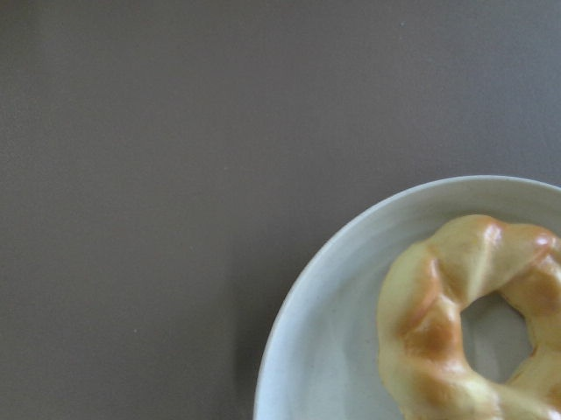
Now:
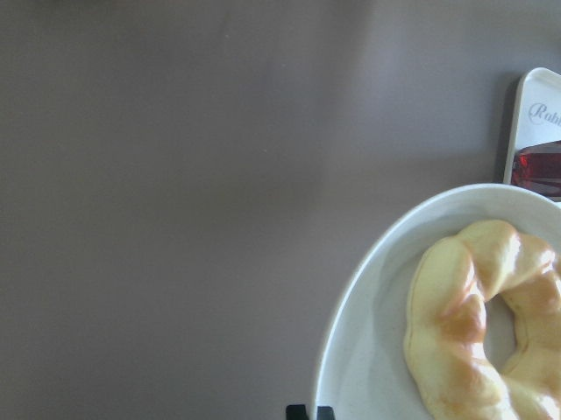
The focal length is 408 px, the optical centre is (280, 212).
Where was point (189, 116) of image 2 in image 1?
out of view
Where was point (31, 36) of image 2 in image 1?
out of view
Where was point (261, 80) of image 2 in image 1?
out of view
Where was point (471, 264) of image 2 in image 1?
moved
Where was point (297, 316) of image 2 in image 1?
out of view
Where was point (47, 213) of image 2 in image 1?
[546, 151]
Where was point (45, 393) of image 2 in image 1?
out of view
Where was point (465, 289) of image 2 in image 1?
moved
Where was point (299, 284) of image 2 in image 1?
out of view
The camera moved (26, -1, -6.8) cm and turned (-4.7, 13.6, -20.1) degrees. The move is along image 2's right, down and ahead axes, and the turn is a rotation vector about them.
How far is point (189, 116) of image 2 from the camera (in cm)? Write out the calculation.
In image 1: out of view, so can't triangulate
Depth by eye ≈ 33.9 cm
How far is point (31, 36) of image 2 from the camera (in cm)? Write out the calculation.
In image 1: out of view, so can't triangulate
Depth by eye ≈ 30.0 cm
